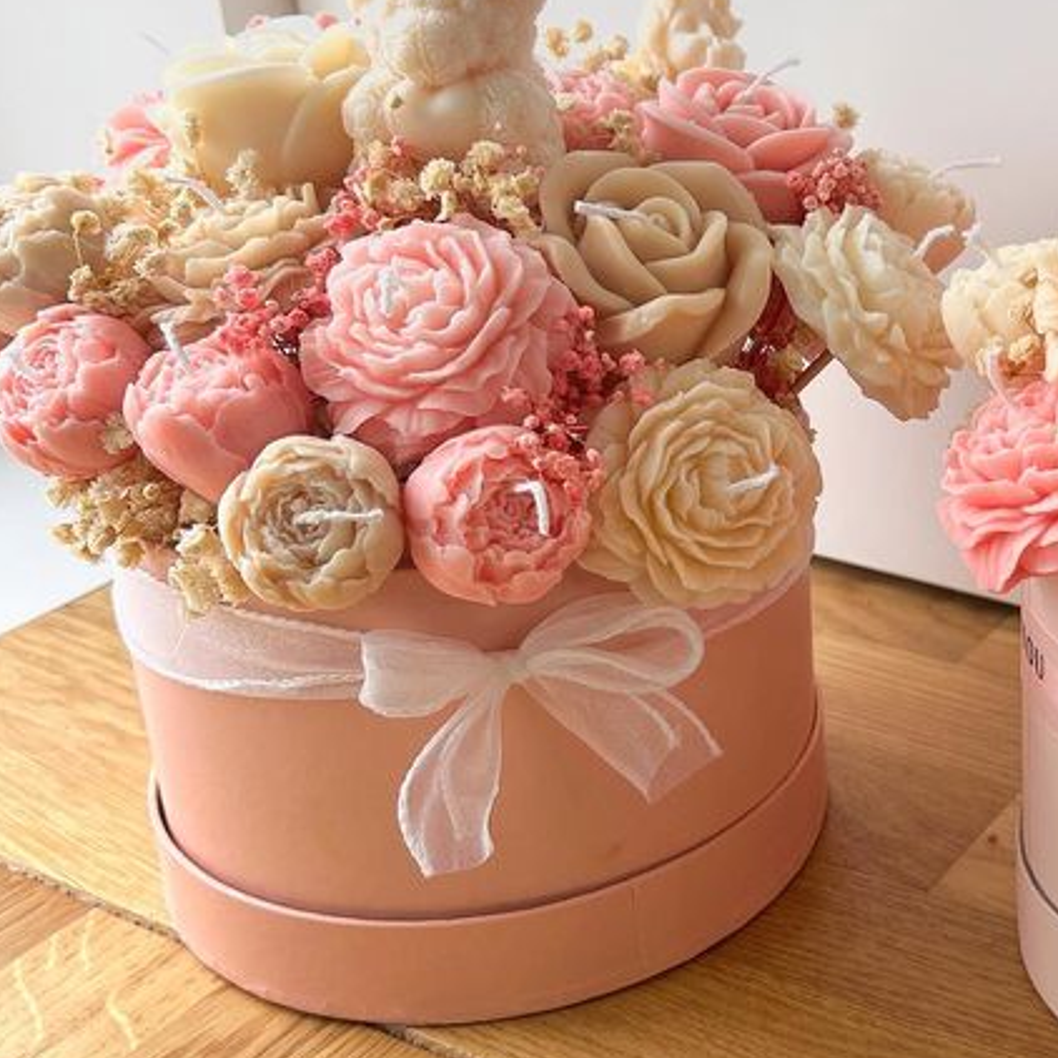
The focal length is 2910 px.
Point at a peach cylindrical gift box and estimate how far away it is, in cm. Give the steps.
Position in the image: (555, 826)
Opposite edges: (164, 866), (821, 785)
Apparent span = √((821 − 164)² + (866 − 785)²) = 662 px
Physical span ≈ 15.2 cm
Depth = focal length × physical span ÷ apparent span = 2910 × 15.2 ÷ 662 = 66.8 cm
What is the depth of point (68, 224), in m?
0.621
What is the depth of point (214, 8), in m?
0.873
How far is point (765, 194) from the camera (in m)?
0.664
